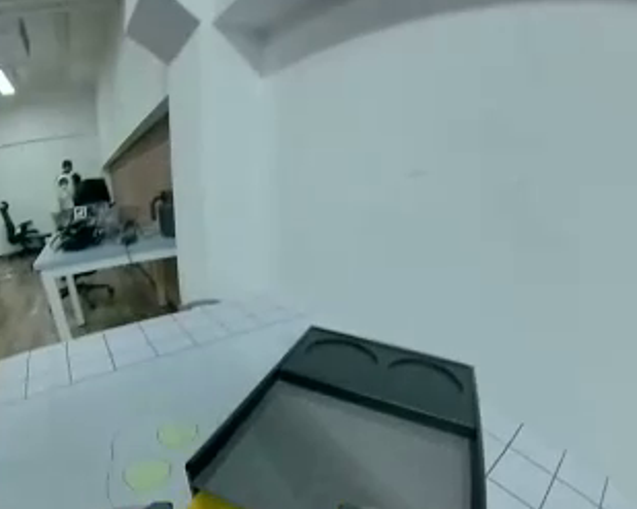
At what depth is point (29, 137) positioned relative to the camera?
393.9cm

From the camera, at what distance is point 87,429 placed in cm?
25.5

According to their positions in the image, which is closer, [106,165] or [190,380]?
[190,380]

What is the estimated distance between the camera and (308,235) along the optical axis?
2.854 ft

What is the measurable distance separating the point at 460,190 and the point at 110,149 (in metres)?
4.096

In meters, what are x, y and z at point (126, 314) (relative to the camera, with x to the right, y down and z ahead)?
(-1.658, 0.449, 2.368)

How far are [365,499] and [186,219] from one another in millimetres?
1128

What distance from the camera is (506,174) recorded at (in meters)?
0.479

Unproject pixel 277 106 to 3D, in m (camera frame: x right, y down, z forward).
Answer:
(-0.106, -0.435, 0.918)

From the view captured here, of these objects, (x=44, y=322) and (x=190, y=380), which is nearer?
(x=190, y=380)

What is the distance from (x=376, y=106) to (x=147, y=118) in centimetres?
165.7

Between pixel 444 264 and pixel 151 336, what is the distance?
1.756 ft

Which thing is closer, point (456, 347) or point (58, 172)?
point (456, 347)

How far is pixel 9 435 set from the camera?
213 mm

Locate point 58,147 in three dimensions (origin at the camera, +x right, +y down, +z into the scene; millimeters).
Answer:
(-4114, -2096, 4249)

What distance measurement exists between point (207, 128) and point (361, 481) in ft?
3.188

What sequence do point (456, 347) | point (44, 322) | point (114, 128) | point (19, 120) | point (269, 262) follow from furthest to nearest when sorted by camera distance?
point (19, 120), point (114, 128), point (44, 322), point (269, 262), point (456, 347)

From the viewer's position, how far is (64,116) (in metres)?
4.215

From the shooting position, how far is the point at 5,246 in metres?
3.953

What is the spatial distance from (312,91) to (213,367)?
2.306 ft

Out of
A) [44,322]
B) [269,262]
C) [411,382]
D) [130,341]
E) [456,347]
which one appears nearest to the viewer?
[411,382]

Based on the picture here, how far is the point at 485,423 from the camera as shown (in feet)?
1.173

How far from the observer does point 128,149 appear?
2.938 meters
